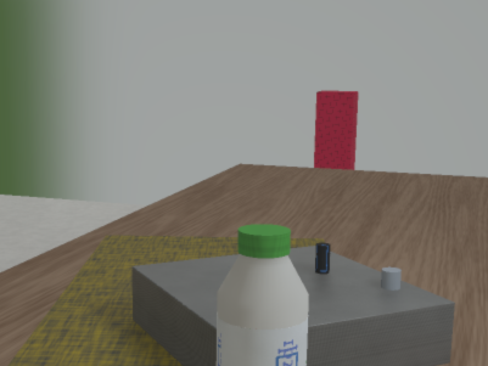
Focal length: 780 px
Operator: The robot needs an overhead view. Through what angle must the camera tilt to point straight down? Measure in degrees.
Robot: Around 81 deg
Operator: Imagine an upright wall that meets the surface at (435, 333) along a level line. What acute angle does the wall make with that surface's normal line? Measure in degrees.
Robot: Around 90 deg
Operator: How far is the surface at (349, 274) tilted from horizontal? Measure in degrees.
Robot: Around 0 deg
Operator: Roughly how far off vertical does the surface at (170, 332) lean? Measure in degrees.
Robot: Around 0 deg
